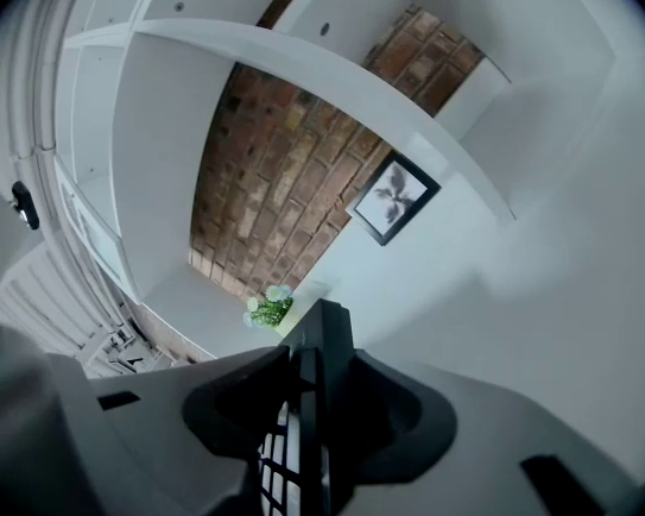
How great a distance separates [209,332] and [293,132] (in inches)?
24.85

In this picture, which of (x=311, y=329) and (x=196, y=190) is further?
(x=196, y=190)

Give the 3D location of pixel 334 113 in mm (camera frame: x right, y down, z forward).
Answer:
(26, -323, 342)

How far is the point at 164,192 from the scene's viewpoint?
311mm

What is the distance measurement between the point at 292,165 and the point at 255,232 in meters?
0.223

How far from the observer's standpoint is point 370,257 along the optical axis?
40.5 centimetres

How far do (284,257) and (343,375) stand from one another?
0.488 metres

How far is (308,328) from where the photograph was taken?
0.103 meters

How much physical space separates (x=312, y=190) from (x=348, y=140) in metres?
0.146

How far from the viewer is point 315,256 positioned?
522 mm

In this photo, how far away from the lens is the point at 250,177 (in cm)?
43.6

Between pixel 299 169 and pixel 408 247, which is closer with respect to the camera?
pixel 408 247

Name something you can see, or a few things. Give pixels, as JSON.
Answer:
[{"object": "keyboard", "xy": [292, 458]}]

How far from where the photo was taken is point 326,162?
1.319 feet

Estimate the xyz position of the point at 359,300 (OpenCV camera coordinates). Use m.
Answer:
(0.090, 0.103, 0.427)

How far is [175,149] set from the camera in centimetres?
26.9

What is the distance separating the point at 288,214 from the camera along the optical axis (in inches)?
18.72

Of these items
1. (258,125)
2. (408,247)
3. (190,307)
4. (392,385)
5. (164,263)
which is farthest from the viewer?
(190,307)
